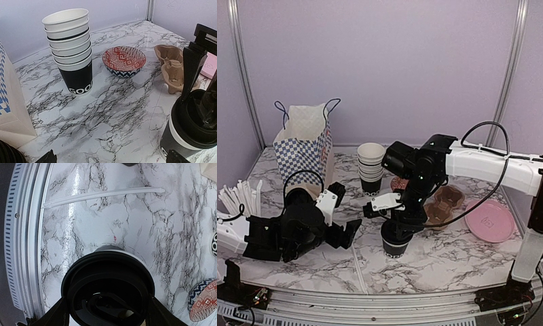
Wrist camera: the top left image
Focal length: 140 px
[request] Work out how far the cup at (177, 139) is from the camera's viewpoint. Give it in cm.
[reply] 15.6 cm
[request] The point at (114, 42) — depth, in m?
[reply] 0.545 m
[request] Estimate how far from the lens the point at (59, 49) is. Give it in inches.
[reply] 9.5 in
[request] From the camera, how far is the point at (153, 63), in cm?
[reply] 43.7 cm
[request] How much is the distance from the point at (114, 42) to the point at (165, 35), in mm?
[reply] 264 mm
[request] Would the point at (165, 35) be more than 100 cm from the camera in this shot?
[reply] nope
